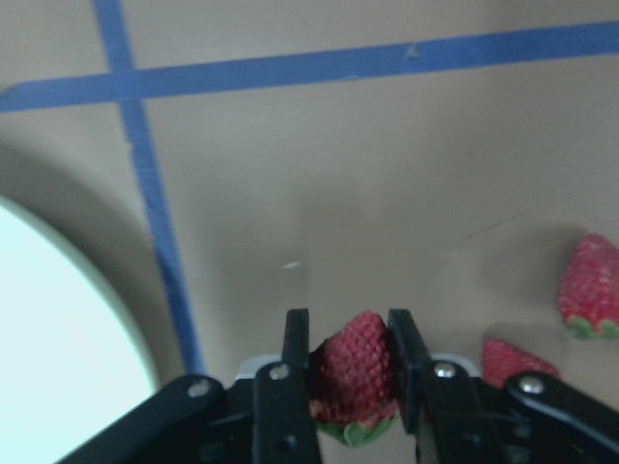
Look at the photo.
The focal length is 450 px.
Question: Looking at this photo, is the point at column 593, row 429 farther from the camera than the point at column 415, row 186? True or false?
Answer: False

Question: Distance of the point at column 51, row 219 from the lens? Measure in inches.
Answer: 7.0

Question: The point at column 43, row 169 and the point at column 409, row 404: which one is nearer to the camera?
Answer: point at column 409, row 404

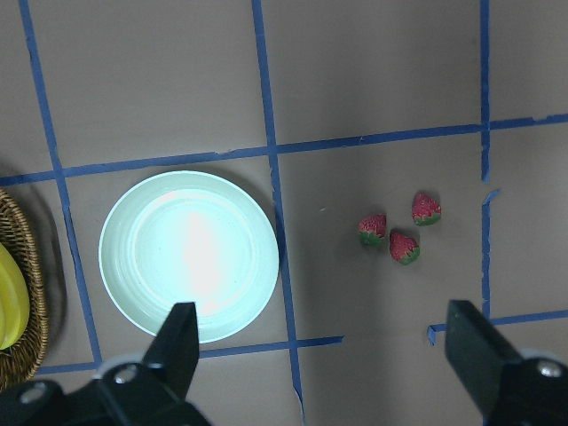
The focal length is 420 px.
Question: Distance of the point at column 519, row 102 from the lens? Measure in inches.
Answer: 18.0

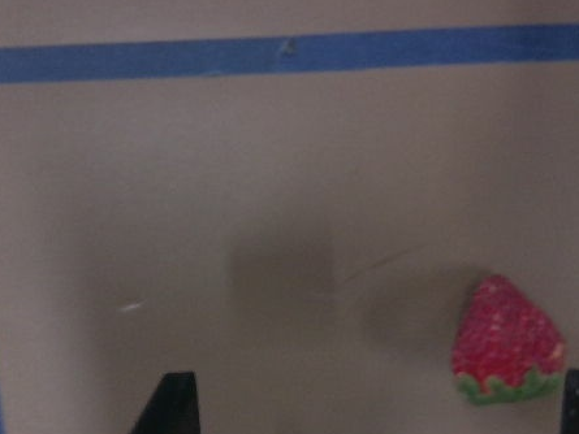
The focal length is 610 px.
Question: Distance of the point at column 539, row 52 from the lens? Measure in inches.
Answer: 6.5

